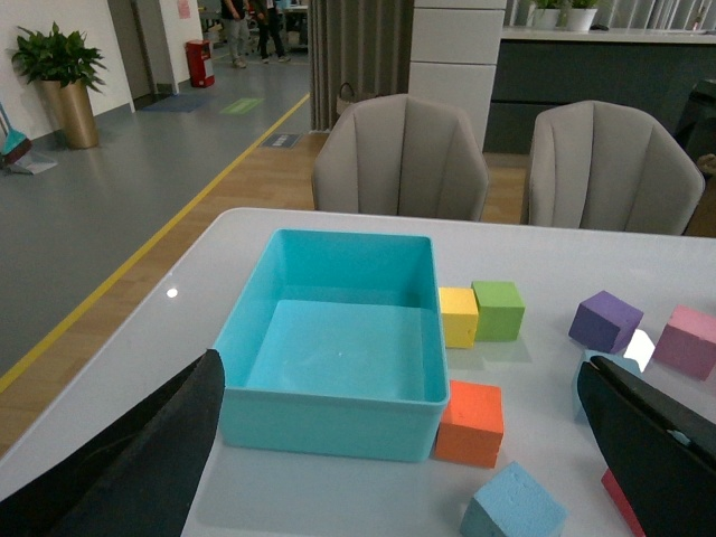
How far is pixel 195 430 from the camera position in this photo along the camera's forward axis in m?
0.086

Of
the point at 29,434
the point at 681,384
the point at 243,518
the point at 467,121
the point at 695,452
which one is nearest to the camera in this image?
the point at 695,452

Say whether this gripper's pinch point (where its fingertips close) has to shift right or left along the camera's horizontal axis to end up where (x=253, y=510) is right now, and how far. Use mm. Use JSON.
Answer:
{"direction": "left", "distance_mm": 107}

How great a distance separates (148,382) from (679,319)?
694mm

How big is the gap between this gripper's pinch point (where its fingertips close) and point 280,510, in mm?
388

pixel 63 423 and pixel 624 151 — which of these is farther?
pixel 624 151

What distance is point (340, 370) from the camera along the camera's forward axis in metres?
0.573

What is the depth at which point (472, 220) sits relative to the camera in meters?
1.028

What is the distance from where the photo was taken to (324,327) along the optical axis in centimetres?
64.8

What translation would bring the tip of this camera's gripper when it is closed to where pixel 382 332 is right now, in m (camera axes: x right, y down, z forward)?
(0.027, 0.061, 0.537)

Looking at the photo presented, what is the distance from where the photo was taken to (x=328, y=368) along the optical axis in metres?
0.577

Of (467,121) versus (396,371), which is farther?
(467,121)

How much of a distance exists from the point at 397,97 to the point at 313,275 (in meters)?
0.513

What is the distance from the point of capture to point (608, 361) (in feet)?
0.310

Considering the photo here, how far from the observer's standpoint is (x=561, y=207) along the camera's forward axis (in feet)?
3.431

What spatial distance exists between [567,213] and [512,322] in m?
0.571

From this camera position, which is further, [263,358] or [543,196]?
[543,196]

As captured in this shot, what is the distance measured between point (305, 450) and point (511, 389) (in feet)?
0.864

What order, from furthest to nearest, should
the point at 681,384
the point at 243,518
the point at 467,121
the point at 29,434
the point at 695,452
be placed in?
the point at 467,121 → the point at 681,384 → the point at 29,434 → the point at 243,518 → the point at 695,452

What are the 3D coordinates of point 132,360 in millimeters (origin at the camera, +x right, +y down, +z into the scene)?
(-300, 115, 592)

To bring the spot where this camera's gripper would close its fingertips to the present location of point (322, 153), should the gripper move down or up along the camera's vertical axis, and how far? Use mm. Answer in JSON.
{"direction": "up", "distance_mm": 291}

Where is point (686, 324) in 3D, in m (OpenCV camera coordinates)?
(0.427, 0.065, 0.574)

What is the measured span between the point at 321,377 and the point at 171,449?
0.496m

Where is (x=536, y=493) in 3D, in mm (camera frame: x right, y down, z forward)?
(149, 182, 368)

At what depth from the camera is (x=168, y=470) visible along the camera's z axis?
7.7 cm

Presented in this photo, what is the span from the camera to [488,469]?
0.458 metres

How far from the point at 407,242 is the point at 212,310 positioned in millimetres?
318
